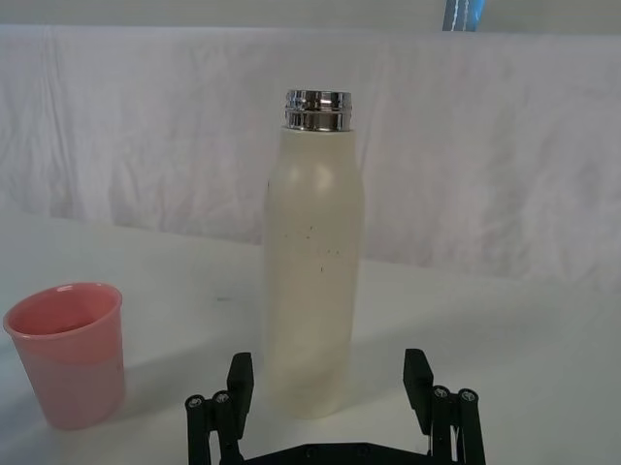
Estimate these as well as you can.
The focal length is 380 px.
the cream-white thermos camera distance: 22.4 centimetres
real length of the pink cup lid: 10.0 centimetres
